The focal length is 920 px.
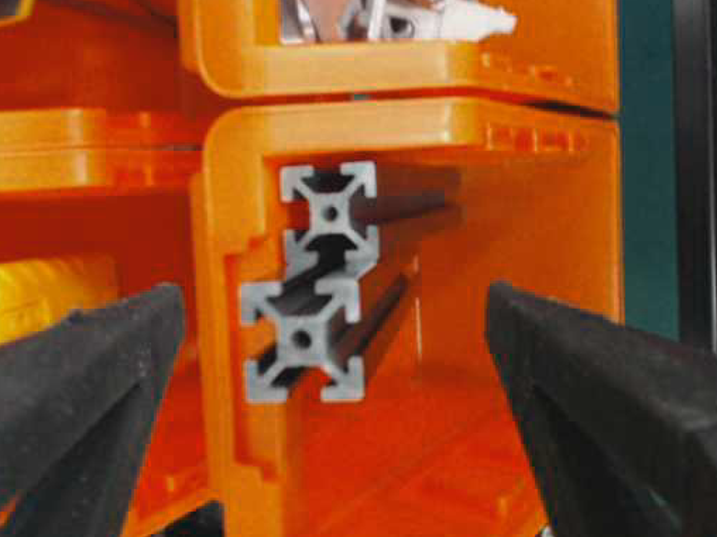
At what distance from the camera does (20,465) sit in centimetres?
7.9

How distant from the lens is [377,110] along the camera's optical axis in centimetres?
18.7

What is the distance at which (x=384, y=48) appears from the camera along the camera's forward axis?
7.36 inches

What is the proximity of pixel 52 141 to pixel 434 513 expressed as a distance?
5.14 inches

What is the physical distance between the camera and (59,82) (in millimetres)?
321

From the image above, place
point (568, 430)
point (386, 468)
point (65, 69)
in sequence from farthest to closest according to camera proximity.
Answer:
point (65, 69) > point (386, 468) > point (568, 430)

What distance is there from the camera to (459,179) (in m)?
0.321

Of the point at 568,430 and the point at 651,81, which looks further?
the point at 651,81

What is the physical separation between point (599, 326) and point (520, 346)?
0.017 m

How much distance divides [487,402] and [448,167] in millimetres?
81

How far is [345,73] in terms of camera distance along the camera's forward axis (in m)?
0.186

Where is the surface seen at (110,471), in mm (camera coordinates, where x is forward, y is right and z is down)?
(120, -33, 27)

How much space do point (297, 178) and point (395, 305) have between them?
42mm

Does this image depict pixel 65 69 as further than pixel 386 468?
Yes

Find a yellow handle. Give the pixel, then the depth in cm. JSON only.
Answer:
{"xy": [9, 307], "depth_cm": 23.6}

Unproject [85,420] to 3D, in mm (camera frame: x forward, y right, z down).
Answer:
(99, -30, 17)

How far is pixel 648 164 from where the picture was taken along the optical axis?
0.306 meters

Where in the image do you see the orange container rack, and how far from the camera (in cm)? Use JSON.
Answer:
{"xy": [445, 123], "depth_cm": 18.9}

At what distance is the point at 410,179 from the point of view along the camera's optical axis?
232mm
